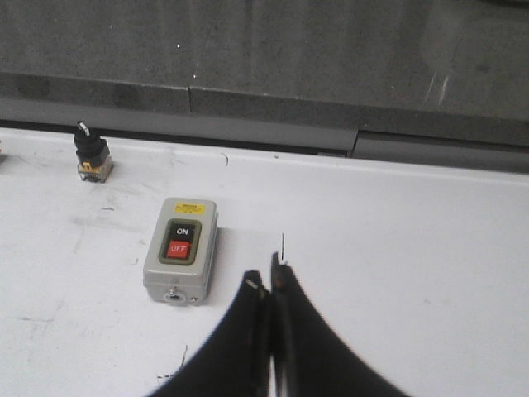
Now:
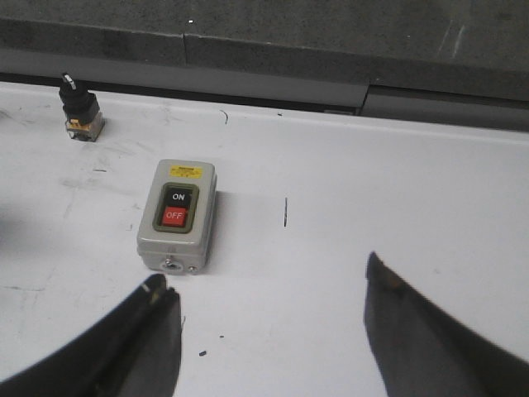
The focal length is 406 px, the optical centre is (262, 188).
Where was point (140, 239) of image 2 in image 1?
[146, 271]
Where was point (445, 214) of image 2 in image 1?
[433, 249]
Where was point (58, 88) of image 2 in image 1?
[72, 135]
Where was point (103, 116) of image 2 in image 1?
[112, 159]
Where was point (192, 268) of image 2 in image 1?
[194, 299]
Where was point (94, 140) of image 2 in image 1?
[103, 181]
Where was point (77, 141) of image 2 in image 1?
[87, 183]
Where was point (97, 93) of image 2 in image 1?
[107, 139]
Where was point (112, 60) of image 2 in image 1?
[123, 110]
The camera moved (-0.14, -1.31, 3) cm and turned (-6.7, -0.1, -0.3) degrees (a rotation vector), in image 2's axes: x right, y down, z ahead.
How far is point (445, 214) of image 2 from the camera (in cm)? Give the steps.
Match in image 1: (433, 249)
Lens distortion: small
With the camera's turn undone = (433, 249) rotated by (6.7, 0.1, 0.3) degrees = (432, 202)
Parallax in x = 432 − 445 = -13 px
Pixels from centre = 432 − 262 = 170 px
Depth = (focal length × move right − pixels from centre × move ahead) ÷ parallax = (406 × (-0.14) − 170 × 3) ÷ (-13) = (-56.84 − 510) ÷ (-13) = -566.84 ÷ (-13) = 43.6 cm
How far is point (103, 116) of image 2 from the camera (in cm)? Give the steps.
Match in image 1: (112, 159)
Lens distortion: small
With the camera's turn undone = (112, 159) rotated by (6.7, 0.1, 0.3) degrees = (111, 110)
Parallax in x = 111 − 103 = 8 px, too small to triangulate
Depth by eye ≈ 49.9 cm
